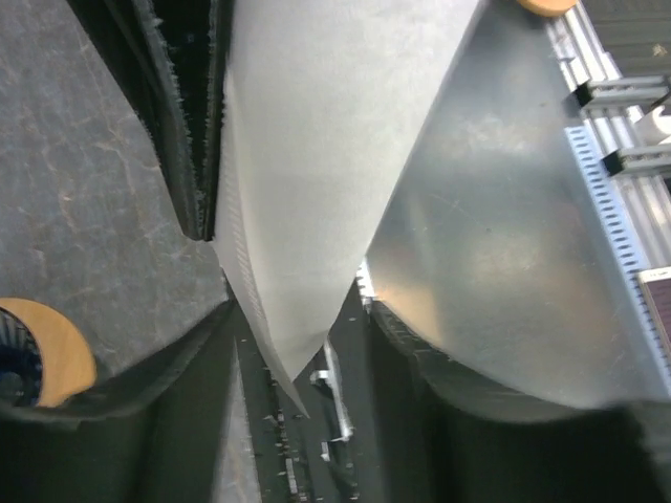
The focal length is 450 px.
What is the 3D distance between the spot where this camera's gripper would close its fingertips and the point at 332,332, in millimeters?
344

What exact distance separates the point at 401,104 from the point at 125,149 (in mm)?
498

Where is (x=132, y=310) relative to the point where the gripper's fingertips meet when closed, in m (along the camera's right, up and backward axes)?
(-0.195, -0.041, -0.298)

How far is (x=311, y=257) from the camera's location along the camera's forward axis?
3.86 inches

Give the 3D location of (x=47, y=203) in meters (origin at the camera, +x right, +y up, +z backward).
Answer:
(-0.306, 0.051, -0.459)

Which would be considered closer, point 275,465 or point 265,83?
point 265,83

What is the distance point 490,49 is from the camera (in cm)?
67.6

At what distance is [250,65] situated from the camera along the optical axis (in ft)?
0.247

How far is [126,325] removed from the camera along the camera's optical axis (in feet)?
1.446

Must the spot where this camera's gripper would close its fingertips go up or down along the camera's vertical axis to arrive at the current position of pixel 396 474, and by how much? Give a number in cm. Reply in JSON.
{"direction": "down", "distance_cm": 3.1}

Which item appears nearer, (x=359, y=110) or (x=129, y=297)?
(x=359, y=110)

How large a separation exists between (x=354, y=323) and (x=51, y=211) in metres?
0.344

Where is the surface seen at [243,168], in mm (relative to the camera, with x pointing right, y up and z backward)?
(-17, 16, -85)

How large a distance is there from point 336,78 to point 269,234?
34 mm

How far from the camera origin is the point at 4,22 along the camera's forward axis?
51.1 centimetres

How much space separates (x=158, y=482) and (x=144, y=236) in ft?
1.468

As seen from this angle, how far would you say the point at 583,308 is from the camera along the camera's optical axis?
572mm

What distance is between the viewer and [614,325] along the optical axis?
0.575 metres

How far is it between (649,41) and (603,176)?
312 millimetres

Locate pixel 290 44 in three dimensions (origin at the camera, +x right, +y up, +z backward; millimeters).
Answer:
(-7, 33, -72)

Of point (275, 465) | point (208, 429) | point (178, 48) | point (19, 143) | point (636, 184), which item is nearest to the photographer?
point (178, 48)

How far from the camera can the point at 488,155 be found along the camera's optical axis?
24.12 inches

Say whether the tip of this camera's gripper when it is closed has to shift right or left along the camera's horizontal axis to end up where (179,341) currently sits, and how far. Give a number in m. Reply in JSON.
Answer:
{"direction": "left", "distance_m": 0.025}

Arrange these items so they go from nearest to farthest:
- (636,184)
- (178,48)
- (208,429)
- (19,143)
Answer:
1. (178,48)
2. (208,429)
3. (19,143)
4. (636,184)

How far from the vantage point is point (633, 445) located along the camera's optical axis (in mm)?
35

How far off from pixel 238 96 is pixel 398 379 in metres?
0.065

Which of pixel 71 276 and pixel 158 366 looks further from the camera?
pixel 71 276
